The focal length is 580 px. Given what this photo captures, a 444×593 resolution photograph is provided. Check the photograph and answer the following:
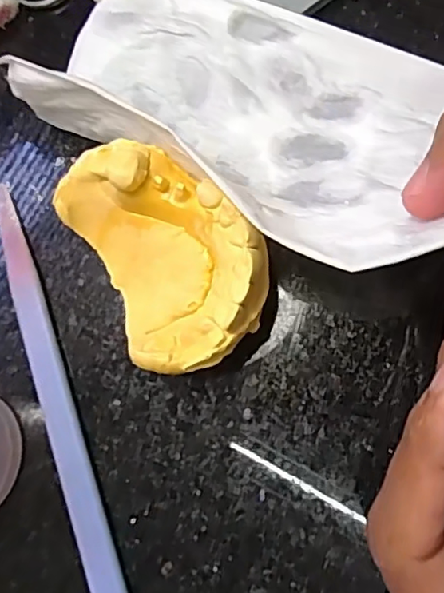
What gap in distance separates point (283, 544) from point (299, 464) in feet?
0.072

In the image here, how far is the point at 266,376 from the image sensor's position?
0.186 metres

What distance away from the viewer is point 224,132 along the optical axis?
192 millimetres

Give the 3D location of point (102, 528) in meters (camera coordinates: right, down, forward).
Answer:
(-0.033, 0.065, 0.185)

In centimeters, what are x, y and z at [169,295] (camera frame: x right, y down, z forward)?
(-1.5, -0.1, 17.8)

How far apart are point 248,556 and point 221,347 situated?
64 millimetres

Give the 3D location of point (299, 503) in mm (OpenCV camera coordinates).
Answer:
(24, 60, 179)

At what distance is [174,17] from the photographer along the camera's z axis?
198 mm

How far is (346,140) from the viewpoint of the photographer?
18.4 centimetres

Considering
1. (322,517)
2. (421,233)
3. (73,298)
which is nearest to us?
(421,233)

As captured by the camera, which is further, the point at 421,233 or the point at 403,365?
the point at 403,365

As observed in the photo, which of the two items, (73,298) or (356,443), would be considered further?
(73,298)

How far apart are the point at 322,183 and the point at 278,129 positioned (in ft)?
0.095

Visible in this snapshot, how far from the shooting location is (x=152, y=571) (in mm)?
184

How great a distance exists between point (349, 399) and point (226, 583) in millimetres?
61

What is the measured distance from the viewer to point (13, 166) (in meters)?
0.213

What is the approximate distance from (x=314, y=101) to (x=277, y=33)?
0.096 ft

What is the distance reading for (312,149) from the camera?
0.187 metres

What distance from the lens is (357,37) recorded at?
0.191 meters

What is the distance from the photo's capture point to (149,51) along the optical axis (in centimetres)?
19.9

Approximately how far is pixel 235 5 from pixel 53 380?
141 mm

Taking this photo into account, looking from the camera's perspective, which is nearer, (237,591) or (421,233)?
(421,233)

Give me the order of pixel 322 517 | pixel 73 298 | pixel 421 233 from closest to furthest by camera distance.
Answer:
1. pixel 421 233
2. pixel 322 517
3. pixel 73 298
